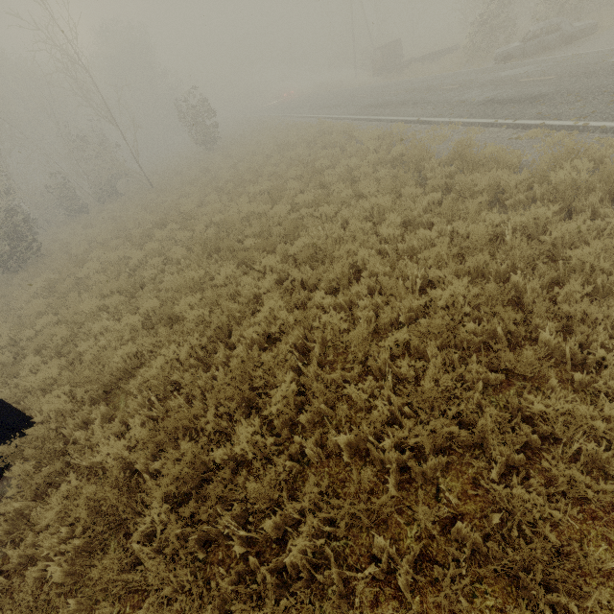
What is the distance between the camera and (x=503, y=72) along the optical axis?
1448cm

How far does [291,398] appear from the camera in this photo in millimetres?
4305

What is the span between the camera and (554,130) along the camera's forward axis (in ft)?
26.9

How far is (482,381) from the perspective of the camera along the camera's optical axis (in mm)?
3830

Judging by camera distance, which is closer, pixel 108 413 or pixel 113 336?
pixel 108 413

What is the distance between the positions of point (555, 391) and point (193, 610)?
4.20 m

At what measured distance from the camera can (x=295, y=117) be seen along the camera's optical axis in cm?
2873

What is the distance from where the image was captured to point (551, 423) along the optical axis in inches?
130

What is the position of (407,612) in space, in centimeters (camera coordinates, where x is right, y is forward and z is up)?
(84, 258, -256)

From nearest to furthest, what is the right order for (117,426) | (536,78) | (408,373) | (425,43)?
(408,373) < (117,426) < (536,78) < (425,43)

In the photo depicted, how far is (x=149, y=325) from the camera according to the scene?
7.64 m

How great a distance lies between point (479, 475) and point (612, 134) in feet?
28.7

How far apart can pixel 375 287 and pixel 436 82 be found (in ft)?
61.2

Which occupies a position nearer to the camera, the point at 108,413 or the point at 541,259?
the point at 541,259

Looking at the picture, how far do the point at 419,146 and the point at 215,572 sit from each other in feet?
33.4

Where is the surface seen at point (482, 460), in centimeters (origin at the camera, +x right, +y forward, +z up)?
(184, 323, -162)

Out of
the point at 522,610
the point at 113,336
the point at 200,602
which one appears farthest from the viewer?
the point at 113,336

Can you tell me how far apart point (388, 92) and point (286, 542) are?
25.1m

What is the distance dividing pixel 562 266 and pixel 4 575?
8867 mm

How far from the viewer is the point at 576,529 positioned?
8.63 feet

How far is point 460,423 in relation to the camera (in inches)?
136
